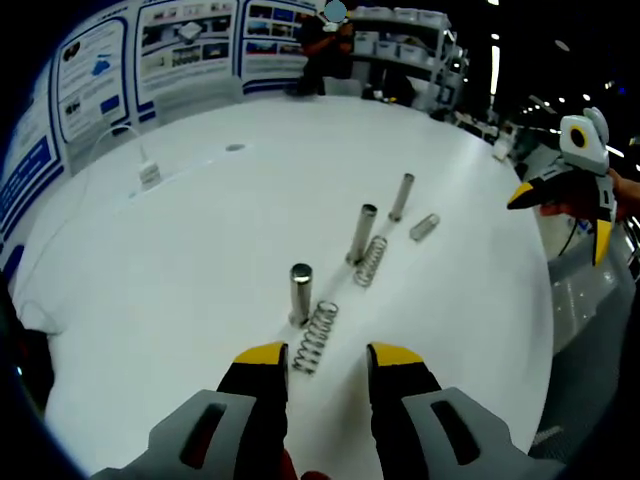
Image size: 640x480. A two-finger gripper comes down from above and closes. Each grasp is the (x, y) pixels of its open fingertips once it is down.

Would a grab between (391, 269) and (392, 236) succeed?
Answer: No

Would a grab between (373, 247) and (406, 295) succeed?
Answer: No

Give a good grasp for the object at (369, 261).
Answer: [[357, 218], [389, 255]]

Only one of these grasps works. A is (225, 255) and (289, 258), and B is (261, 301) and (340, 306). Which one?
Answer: B

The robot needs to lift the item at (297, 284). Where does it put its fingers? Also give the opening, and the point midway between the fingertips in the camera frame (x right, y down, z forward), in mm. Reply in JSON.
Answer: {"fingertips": [[270, 293], [331, 312]], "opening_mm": 39, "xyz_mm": [-14, 35, 122]}

